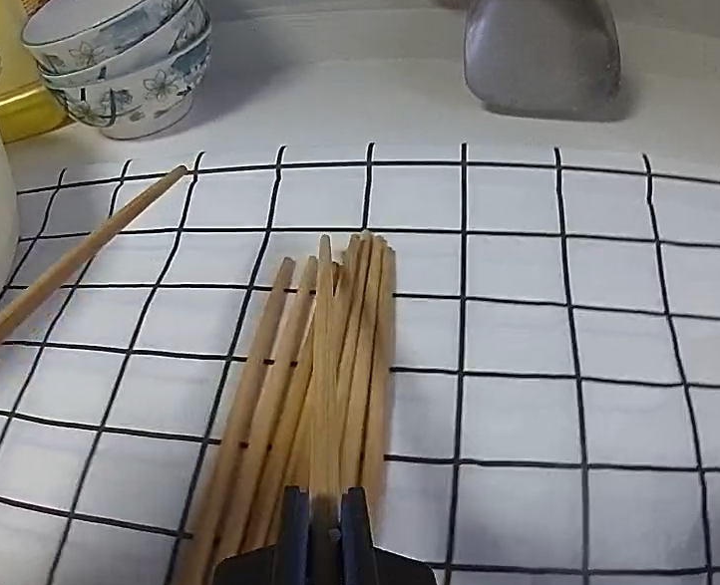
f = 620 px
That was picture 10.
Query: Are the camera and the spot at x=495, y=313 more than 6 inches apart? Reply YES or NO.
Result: YES
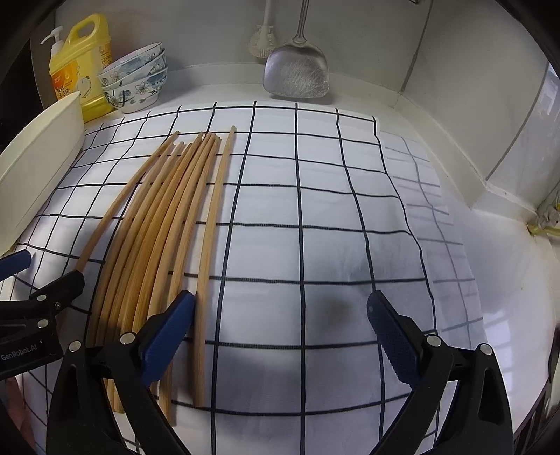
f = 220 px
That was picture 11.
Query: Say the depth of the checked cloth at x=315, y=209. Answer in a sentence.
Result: I'd say 6.2 inches.
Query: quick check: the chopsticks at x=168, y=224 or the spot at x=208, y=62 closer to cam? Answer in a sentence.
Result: The chopsticks at x=168, y=224 are closer to the camera.
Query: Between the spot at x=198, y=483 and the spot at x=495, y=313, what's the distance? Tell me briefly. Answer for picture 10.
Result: About 5.4 inches, straight-line.
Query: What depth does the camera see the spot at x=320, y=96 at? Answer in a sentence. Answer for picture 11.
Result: It's roughly 10.3 inches from the lens.
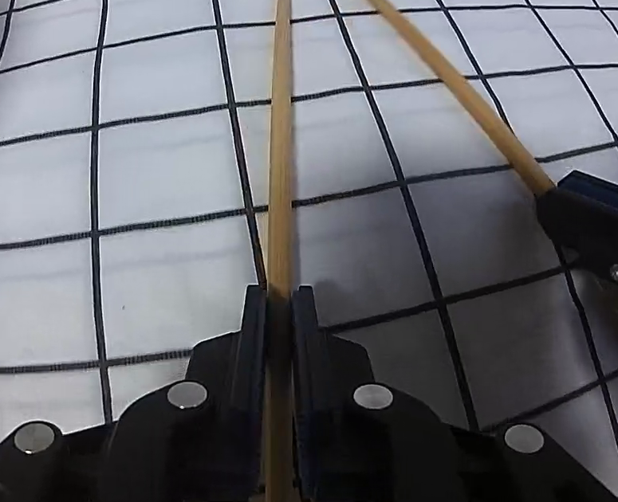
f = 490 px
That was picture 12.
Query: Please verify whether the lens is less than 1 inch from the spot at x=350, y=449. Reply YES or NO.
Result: NO
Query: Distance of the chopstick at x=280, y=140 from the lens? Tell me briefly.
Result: About 5.9 inches.
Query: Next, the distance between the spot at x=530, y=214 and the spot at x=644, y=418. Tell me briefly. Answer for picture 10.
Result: Looks like 4.4 inches.
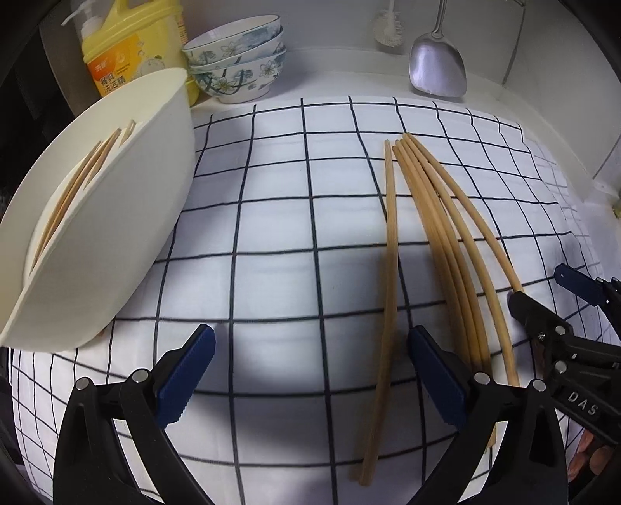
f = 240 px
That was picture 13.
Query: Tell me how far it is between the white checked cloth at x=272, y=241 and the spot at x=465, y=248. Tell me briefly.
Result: Close to 4.9 inches.
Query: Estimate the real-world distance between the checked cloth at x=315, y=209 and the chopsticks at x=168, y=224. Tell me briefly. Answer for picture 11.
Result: Estimated: 4.2 inches.
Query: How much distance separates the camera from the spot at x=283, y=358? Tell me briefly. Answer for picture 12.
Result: Roughly 4.9 inches.
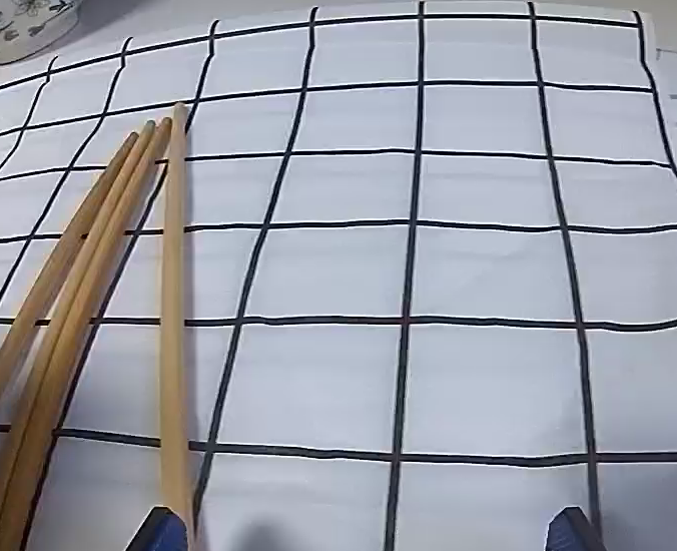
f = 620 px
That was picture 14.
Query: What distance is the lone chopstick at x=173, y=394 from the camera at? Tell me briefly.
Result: 6.2 inches or so.
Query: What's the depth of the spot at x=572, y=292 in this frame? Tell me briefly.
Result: Roughly 6.5 inches.
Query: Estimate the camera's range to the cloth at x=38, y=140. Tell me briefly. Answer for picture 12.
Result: About 5.7 inches from the camera.
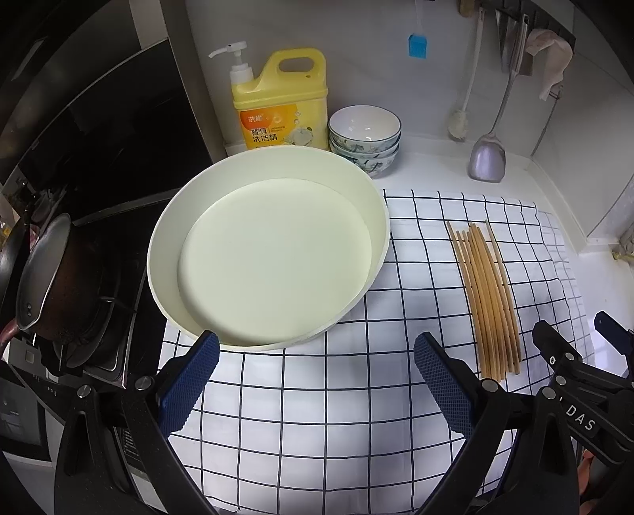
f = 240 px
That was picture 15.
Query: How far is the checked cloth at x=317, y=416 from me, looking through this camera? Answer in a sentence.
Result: Its depth is about 8.6 inches.
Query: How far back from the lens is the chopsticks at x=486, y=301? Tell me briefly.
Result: Estimated at 10.6 inches.
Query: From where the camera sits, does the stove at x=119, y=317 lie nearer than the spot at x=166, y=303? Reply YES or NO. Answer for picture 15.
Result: NO
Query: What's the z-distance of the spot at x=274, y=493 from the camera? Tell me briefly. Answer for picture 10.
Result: About 8.0 inches from the camera.
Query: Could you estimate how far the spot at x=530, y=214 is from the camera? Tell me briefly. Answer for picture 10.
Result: Close to 11.2 inches.
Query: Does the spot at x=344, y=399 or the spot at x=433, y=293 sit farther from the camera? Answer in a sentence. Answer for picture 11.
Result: It's the spot at x=433, y=293.
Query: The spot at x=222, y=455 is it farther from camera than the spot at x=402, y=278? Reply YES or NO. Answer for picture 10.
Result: NO
